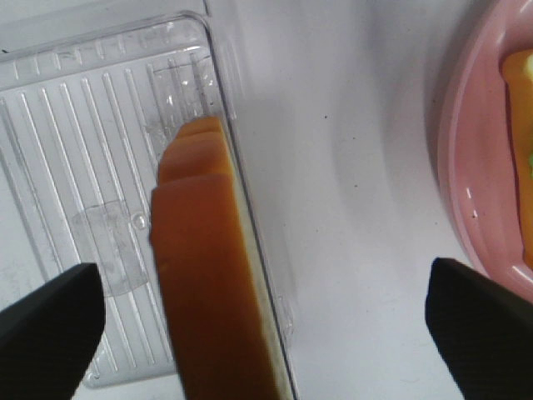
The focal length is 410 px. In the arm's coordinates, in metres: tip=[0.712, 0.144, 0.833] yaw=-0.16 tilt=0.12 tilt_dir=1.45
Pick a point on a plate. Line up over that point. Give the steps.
Plate: pixel (476, 168)
Going straight down, the gripper lands at: (264, 289)
Offset right in the image ≈ 0.106 m
Offset up in the image ≈ 0.018 m
Image right, in the arm's axes = (cos(yaw), sin(yaw)) = (cos(-0.16), sin(-0.16)) = (0.987, -0.159)
Image up, in the arm's axes = (-sin(yaw), cos(yaw)) = (0.159, 0.987)
Move = offset right · image right + offset up · image up = 0.106 · (0.987, -0.159) + 0.018 · (0.159, 0.987) = (0.107, 0.001) m
Target = tip + move = (0.712, 0.144) + (0.107, 0.001) = (0.819, 0.145) m
Length of the move = √(0.107² + 0.001²) = 0.107 m
Already lined up (within 0.02 m)? 0.107 ≥ 0.02, so no
